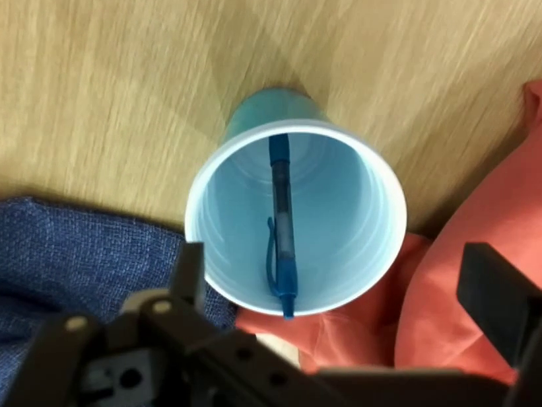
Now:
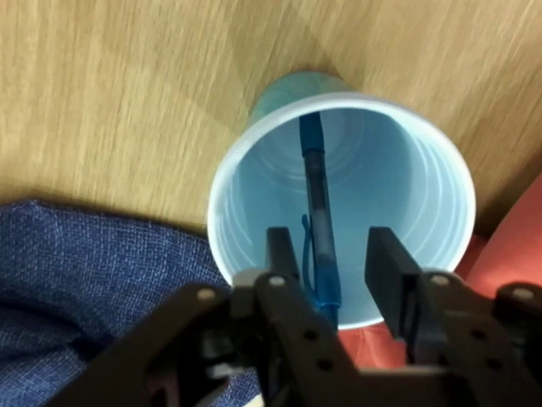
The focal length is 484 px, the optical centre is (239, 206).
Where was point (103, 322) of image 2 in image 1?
[89, 309]
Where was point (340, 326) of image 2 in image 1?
[296, 313]
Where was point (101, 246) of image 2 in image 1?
[89, 240]
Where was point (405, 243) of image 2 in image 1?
[356, 243]
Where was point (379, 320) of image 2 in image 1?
[332, 308]
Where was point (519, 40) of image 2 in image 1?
[463, 67]
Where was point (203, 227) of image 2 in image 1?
[181, 225]
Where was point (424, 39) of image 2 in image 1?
[381, 63]
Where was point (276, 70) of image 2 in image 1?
[250, 86]
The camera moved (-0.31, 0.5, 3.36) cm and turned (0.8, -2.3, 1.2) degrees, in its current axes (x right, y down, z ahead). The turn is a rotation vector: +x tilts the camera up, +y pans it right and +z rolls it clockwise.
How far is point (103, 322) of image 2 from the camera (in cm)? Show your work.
Match in image 1: (89, 309)
Lens distortion: small
Without the rotation = (89, 309) rotated by (-0.8, 2.3, -1.2) degrees = (112, 318)
Shift in x = 112 - 103 = 9 px, too small to triangulate
Estimated depth ≈ 33.4 cm
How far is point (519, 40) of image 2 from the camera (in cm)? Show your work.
Match in image 1: (463, 67)
Lens distortion: small
Without the rotation = (463, 67) rotated by (-0.8, 2.3, -1.2) degrees = (483, 67)
Shift in x = 483 - 519 = -36 px
Pixels from centre = 483 - 239 = 244 px
Depth = (focal length · move right - pixels from centre · move ahead) / shift = (484 · (-0.31) - 244 · 3.36) / (-36) = (-150.04 - 819.84) / (-36) = -969.88 / (-36) = 26.9 cm
